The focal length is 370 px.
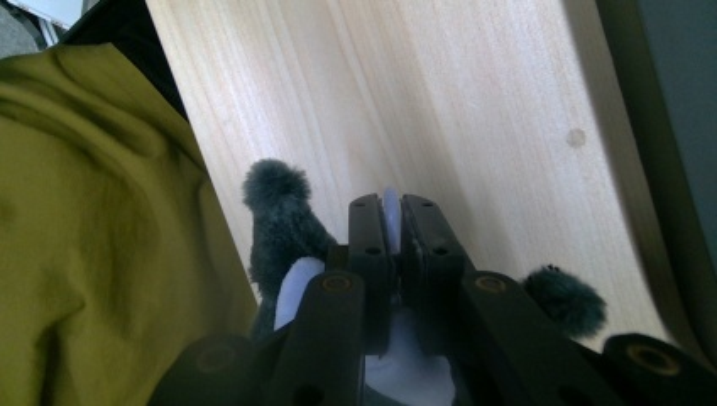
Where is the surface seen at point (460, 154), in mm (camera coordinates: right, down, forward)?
(39, -18, 141)

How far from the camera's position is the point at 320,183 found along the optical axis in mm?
160

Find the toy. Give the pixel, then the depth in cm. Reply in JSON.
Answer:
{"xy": [389, 210], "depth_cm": 11.0}

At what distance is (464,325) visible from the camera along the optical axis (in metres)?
0.073

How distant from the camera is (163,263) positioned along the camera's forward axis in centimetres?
23.9

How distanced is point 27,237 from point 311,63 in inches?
8.32

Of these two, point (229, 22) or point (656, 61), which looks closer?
point (656, 61)

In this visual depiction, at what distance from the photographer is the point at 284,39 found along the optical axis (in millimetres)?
153

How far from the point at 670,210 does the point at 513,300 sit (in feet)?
0.311

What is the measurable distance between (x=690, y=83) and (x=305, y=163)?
137mm

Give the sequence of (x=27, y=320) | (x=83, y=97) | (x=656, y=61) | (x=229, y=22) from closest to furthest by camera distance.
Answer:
(x=656, y=61) → (x=229, y=22) → (x=27, y=320) → (x=83, y=97)

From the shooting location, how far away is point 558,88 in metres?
0.127

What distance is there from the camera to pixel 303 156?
0.526 ft

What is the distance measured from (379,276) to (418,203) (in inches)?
1.28

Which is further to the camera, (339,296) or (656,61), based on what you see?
(656,61)

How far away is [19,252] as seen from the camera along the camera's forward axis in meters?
0.222

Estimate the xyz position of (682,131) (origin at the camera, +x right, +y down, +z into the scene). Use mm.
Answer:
(104, -23, 117)

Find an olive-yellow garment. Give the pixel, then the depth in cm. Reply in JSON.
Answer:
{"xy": [92, 222], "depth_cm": 22.8}

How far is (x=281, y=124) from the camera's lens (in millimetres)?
161
